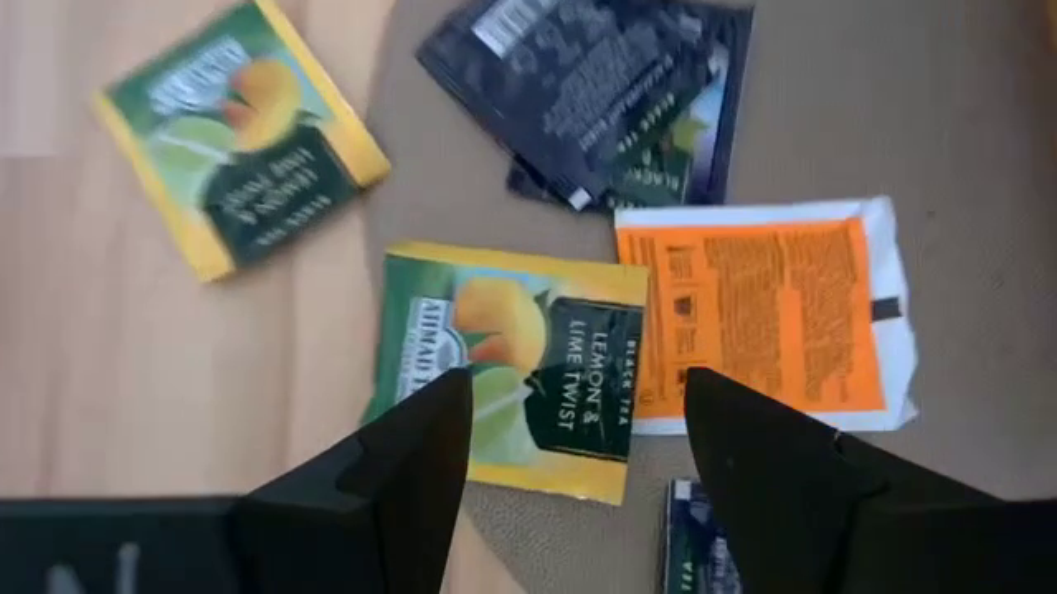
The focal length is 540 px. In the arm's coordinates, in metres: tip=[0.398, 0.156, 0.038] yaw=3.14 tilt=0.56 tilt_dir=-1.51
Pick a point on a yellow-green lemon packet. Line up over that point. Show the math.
Yellow-green lemon packet: at (502, 388)
Where the gripper would land: (576, 400)
Gap right in the picture ≈ -0.021 m
Gap up in the picture ≈ 0.003 m
Picture right, in the arm's axes = (cos(yaw), sin(yaw)) = (cos(3.14), sin(3.14)) = (-1.000, 0.002)
Picture up, in the arm's axes = (-sin(yaw), cos(yaw)) = (-0.002, -1.000)
Move = gap right × picture right + gap up × picture up = -0.021 × (-1.000, 0.002) + 0.003 × (-0.002, -1.000) = (0.021, -0.003) m
Target = tip + move = (0.398, 0.156) + (0.021, -0.003) = (0.419, 0.153) m
Distance to move = √(0.021² + (-0.003)²) = 0.021 m
Lined up to begin with (within 0.02 m)? 0.021 ≥ 0.02, so no
